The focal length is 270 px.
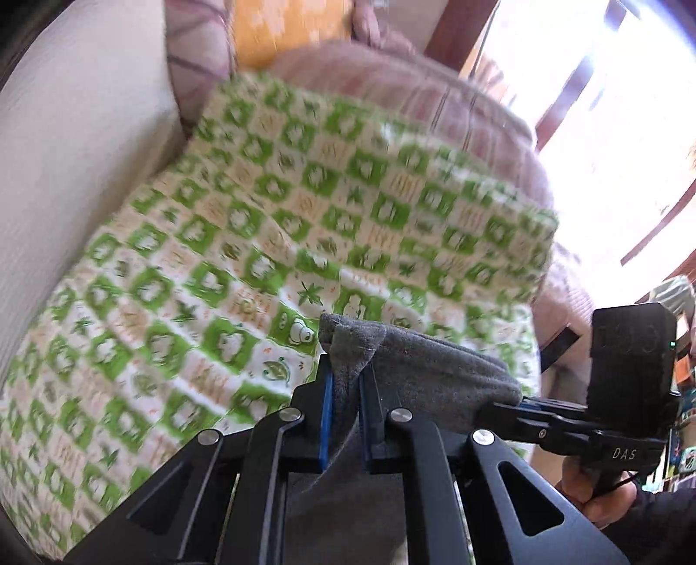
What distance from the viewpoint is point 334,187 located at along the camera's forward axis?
10.96 inches

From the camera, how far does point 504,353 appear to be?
0.848 feet

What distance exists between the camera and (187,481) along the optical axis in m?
0.05

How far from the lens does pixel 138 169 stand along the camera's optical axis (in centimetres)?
23.0

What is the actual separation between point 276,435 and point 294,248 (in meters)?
0.21

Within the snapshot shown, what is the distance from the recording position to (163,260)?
0.680 ft

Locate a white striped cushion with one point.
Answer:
(197, 54)

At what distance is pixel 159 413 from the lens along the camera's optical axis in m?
0.14

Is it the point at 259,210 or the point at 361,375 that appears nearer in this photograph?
the point at 361,375

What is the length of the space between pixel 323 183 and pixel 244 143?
0.381 feet

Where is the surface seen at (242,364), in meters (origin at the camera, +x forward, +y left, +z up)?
(0.186, 0.080, -0.056)

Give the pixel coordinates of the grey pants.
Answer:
(417, 373)

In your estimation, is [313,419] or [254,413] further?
[254,413]

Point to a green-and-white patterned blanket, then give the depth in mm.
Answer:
[217, 270], 220 mm

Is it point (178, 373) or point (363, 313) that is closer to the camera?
point (178, 373)

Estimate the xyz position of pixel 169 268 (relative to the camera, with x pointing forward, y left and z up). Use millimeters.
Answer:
(206, 165, 22)

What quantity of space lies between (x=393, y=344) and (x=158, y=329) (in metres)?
0.19

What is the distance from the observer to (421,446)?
0.06 m

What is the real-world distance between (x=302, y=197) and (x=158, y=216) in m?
0.17

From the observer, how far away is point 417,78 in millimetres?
340
